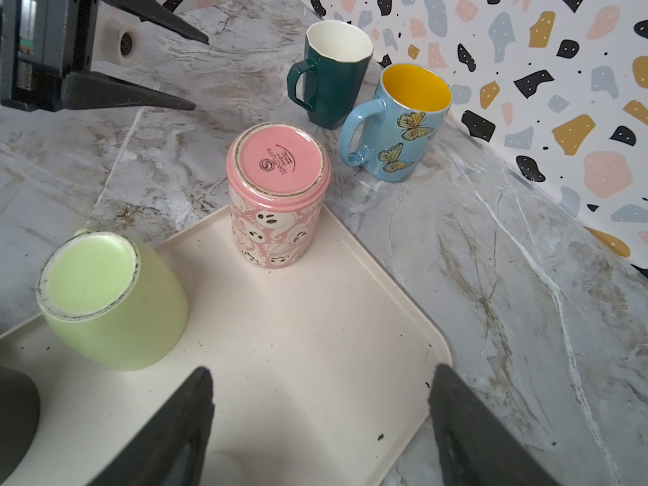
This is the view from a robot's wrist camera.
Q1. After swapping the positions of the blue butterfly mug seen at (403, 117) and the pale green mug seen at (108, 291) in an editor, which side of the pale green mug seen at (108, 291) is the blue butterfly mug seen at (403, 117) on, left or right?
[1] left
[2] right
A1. 1

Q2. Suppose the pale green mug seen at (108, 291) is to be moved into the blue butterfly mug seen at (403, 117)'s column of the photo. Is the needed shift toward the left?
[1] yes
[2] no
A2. 2

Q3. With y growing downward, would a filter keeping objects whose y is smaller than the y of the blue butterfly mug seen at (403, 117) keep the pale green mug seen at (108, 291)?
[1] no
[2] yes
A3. 1

